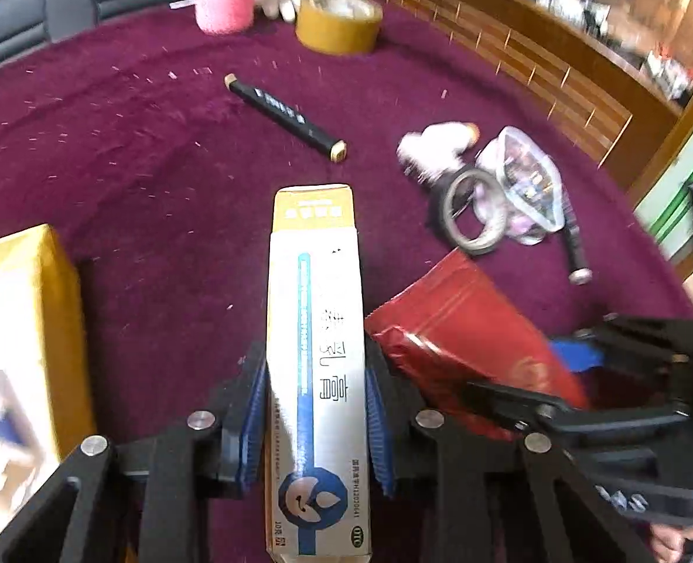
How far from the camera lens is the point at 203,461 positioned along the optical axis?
0.220 ft

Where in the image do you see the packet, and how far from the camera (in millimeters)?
[470,350], 163 millimeters

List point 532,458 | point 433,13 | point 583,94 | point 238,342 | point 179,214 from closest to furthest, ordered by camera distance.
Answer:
point 532,458, point 238,342, point 179,214, point 583,94, point 433,13

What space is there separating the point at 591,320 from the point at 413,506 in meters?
0.19

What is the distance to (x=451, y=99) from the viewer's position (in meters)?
0.35

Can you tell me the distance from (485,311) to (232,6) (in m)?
0.45

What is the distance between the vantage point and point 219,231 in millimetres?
212

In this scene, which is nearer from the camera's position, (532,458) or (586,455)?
(532,458)

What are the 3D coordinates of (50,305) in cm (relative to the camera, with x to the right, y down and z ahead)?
(-14.3, 1.5, 13.1)

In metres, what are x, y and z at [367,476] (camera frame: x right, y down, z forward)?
(0.007, 0.055, 0.091)

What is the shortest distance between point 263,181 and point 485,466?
222mm

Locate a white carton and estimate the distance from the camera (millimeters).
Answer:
(317, 332), 110 millimeters

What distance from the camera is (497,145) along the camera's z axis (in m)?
0.26

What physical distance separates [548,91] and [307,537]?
1.05 meters

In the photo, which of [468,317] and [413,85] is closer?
[468,317]

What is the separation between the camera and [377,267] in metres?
0.22

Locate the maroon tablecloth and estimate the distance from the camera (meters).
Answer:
(153, 191), 0.218 meters

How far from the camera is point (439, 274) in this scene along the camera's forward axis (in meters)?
0.19

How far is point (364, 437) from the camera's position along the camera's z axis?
0.314ft

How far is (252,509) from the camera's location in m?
0.14
